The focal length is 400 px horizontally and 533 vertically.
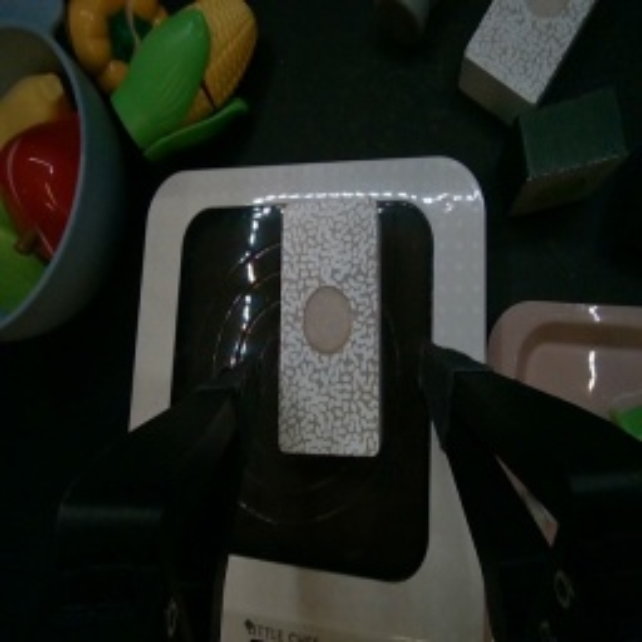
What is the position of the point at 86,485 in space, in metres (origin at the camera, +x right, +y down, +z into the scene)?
(-0.045, 0.023, 0.074)

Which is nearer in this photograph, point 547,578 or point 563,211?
point 547,578

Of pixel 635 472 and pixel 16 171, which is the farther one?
pixel 16 171

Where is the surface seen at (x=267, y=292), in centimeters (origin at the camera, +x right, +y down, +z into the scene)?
(-2.6, -1.1, 19.4)

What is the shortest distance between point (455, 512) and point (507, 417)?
8.6 cm

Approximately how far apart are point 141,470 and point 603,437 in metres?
0.093

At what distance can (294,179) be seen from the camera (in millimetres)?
196

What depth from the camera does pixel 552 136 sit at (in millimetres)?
162

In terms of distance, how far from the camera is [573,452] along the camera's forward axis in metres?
0.075

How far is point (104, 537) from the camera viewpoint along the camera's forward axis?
0.229 feet

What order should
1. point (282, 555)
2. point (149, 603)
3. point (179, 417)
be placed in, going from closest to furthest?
point (149, 603) → point (179, 417) → point (282, 555)

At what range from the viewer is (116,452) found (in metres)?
0.084

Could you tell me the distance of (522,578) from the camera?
9.9 centimetres

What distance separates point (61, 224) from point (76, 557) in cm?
16.9

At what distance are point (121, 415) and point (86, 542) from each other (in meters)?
0.186

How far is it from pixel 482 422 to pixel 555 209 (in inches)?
4.87

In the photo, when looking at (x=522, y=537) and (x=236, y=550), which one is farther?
(x=236, y=550)

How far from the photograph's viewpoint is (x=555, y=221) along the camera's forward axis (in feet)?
0.605

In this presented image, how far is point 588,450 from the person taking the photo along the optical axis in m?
0.076

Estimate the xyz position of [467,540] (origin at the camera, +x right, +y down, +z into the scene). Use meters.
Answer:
(0.060, 0.067, 0.161)

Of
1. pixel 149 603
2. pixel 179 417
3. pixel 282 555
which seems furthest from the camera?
pixel 282 555

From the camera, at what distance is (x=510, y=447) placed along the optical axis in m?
0.089

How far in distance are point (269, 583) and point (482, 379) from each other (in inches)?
4.92
